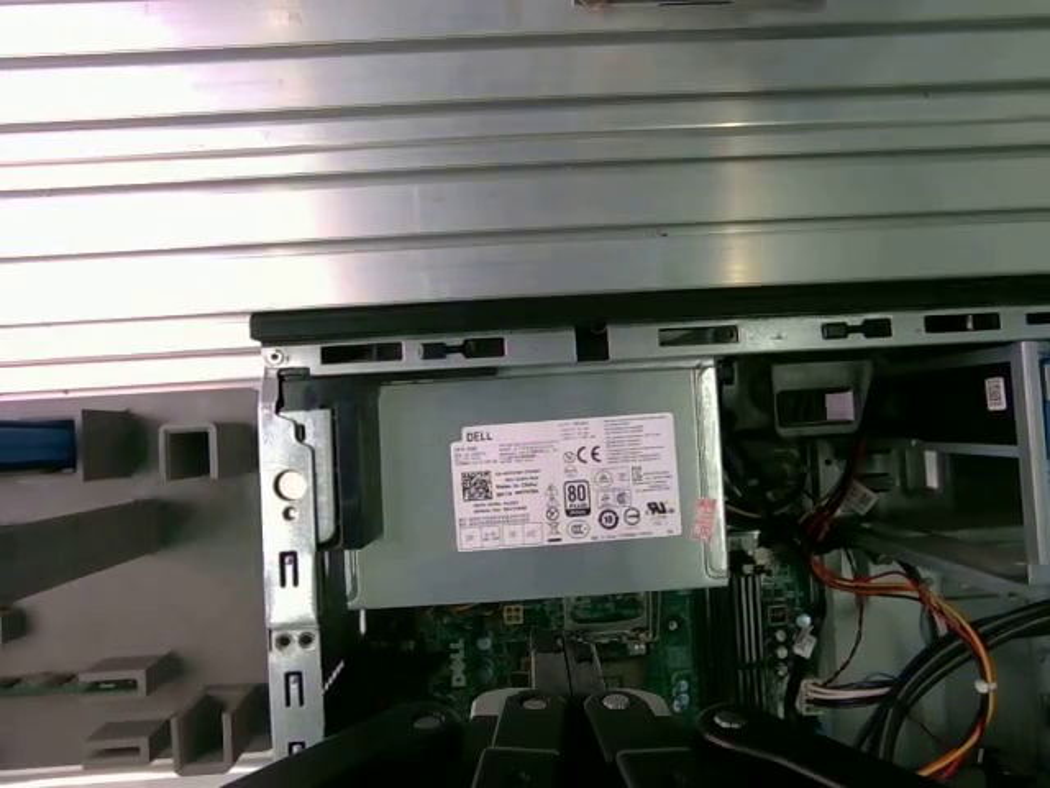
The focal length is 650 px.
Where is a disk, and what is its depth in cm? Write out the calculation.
Pixel: (35, 445)
Edge pixels: (38, 421), (38, 470)
Apparent span = 470 - 421 = 49 px
Physical span ≈ 2.4 cm
Distance = focal length × physical span / apparent span = 650 × 2.4 / 49 = 31.8 cm
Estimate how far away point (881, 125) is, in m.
0.39
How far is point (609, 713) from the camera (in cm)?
10.8
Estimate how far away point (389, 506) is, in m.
0.22
